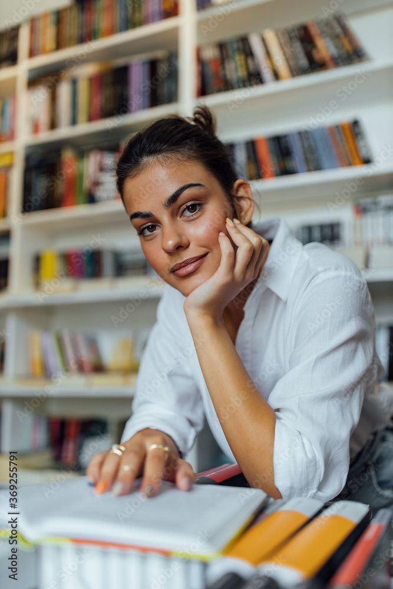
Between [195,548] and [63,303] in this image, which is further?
[63,303]

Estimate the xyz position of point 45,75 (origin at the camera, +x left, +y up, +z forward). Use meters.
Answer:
(0.76, 1.11, 2.33)

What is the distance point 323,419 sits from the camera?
2.24 feet

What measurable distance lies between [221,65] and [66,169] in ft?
2.77

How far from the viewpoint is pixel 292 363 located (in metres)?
0.78

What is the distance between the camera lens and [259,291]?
39.5 inches

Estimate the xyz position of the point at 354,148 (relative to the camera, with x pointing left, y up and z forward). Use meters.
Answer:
(-0.57, 0.53, 1.68)

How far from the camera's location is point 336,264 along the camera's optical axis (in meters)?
0.84

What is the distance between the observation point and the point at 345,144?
169 cm

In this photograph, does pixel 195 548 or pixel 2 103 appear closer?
pixel 195 548

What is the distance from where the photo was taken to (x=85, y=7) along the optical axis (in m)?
2.19

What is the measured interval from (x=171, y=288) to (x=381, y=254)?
83cm

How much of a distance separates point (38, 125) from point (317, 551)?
2.36 metres

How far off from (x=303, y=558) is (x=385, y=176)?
159cm

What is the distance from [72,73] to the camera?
7.44ft

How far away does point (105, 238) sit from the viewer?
7.71 feet

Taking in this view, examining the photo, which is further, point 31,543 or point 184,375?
point 184,375

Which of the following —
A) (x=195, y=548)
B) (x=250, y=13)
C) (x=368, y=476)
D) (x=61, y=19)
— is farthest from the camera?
(x=61, y=19)

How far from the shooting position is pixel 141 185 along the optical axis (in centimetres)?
93

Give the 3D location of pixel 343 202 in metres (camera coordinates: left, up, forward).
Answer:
(-0.60, 0.37, 1.87)

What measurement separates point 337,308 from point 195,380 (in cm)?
42

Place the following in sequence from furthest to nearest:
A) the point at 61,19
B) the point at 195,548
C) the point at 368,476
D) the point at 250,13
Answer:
the point at 61,19
the point at 250,13
the point at 368,476
the point at 195,548

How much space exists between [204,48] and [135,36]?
338 mm
